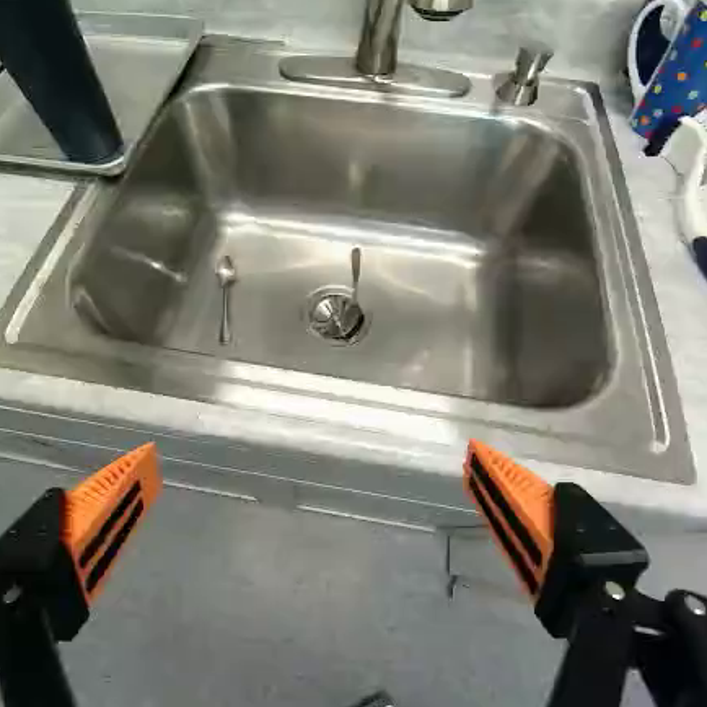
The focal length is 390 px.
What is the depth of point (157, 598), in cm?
102.0
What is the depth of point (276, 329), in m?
0.622
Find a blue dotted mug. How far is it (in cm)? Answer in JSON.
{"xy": [706, 57], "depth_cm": 39.2}
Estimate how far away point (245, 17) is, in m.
0.563
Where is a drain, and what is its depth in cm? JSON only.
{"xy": [336, 313], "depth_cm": 63.8}
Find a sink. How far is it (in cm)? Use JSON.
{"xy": [439, 329], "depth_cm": 61.8}
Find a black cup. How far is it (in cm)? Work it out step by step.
Pixel: (46, 57)
Edge pixels: (12, 77), (87, 47)
Span in pixels = √((87 − 12)² + (77 − 47)²) = 81 px
True span ≈ 7.8 cm
Depth = focal length × true span / span in pixels = 390 × 7.8 / 81 = 37.6 cm
